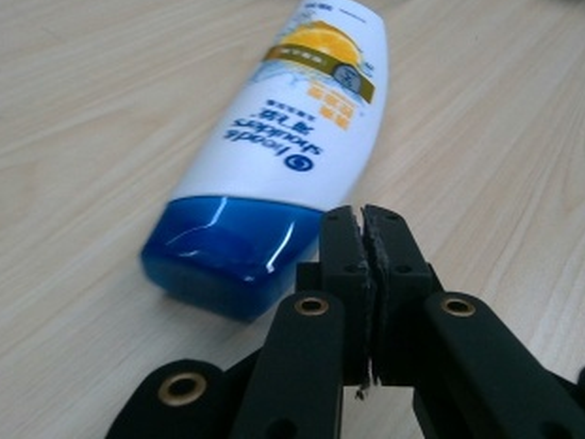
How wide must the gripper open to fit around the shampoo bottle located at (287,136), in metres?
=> Approx. 0.055 m
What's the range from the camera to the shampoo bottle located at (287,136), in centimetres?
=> Approx. 14.7 cm
